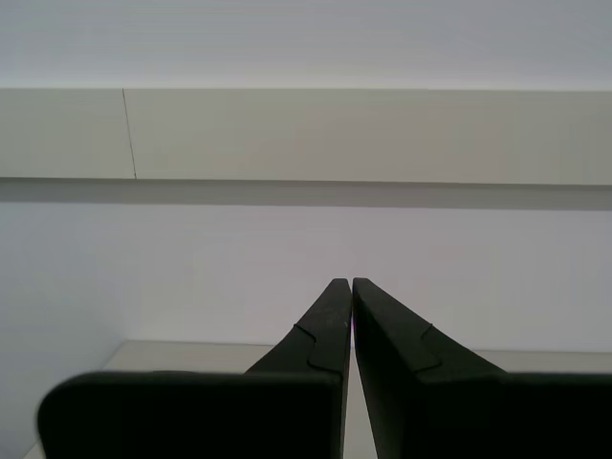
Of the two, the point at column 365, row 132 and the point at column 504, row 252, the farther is the point at column 504, row 252.
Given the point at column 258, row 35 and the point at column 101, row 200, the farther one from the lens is the point at column 101, row 200.
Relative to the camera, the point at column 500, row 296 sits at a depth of 59 cm.
